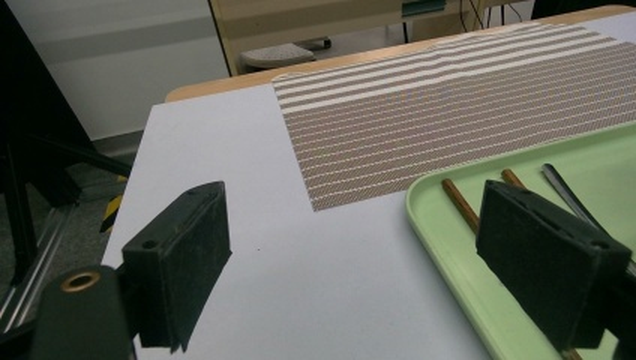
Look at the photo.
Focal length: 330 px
Operator: Point (201,30) is how far from the camera? In centimetres, please. Number only.
Robot: 124.1
Operator: Point (548,314) is how far from the camera? In centimetres, please. Number only.
Robot: 7.3
Operator: Point (540,179) is how far from the camera? In centimetres, please. Number only.
Robot: 24.1
Operator: Point (395,129) is how far from the camera? In centimetres, please. Number only.
Robot: 31.2
Operator: Point (282,273) is how far from the camera? In centimetres, please. Number only.
Robot: 20.4
Operator: Point (401,303) is how far from the camera? In centimetres, please. Number only.
Robot: 18.1
Operator: Point (602,62) is how far from the camera? In centimetres, please. Number only.
Robot: 37.6
